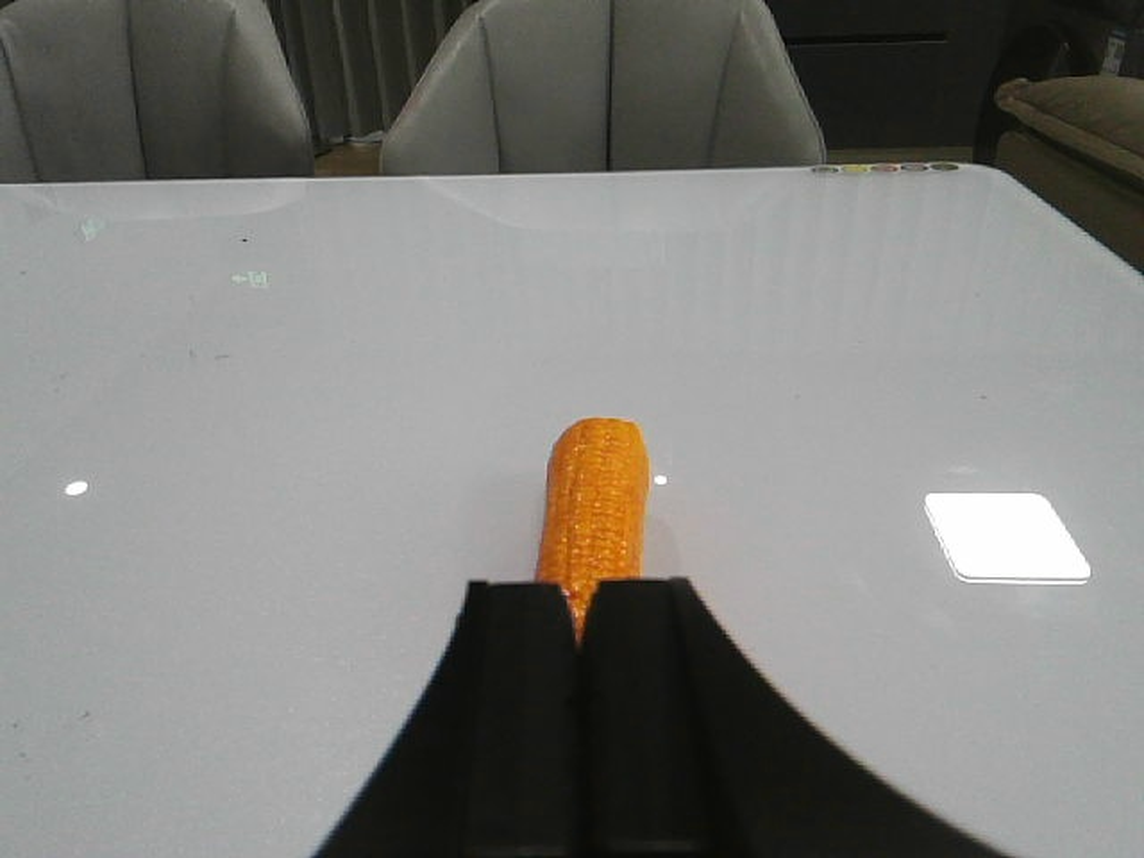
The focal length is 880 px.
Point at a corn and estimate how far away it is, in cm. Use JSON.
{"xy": [596, 492], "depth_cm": 34.1}
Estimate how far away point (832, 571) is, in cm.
36.3
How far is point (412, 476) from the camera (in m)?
0.431
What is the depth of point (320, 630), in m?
0.344
